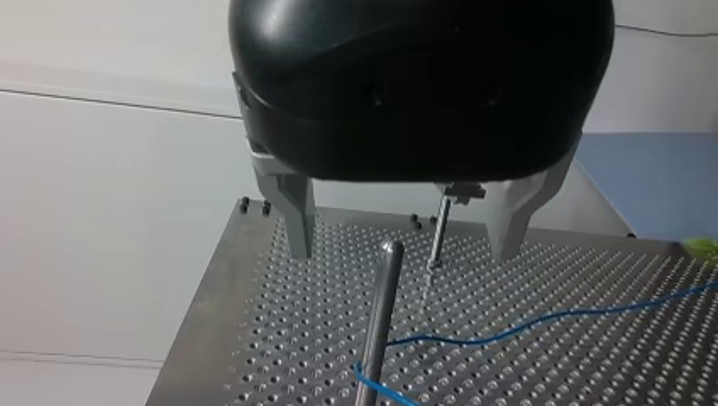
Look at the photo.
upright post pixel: (381, 322)
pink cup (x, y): Not visible
